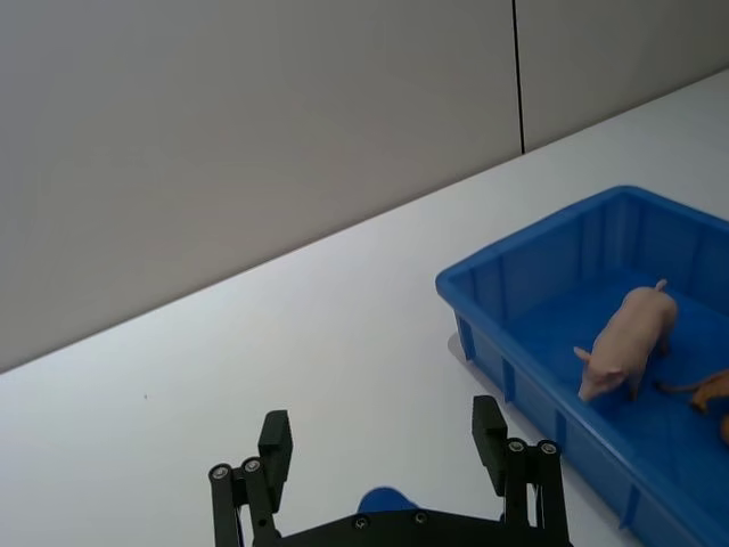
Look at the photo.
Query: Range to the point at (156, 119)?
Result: around 0.43 m
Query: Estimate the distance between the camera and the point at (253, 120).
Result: around 0.46 m
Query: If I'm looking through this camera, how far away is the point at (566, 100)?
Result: around 0.58 m
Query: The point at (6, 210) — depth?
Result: around 0.42 m
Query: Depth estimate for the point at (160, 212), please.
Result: around 0.47 m
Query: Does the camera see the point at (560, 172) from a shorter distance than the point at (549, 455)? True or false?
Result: false
